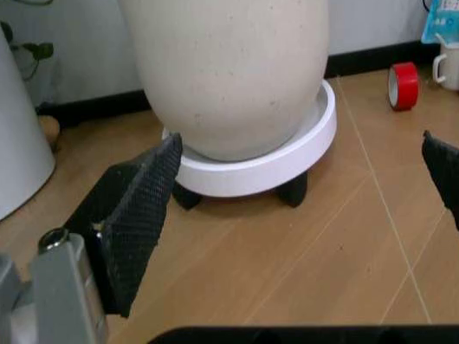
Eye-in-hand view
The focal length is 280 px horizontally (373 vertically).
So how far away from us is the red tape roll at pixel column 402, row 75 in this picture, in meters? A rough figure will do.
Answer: 0.72 meters
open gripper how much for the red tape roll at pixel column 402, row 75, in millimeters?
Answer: 74 millimeters
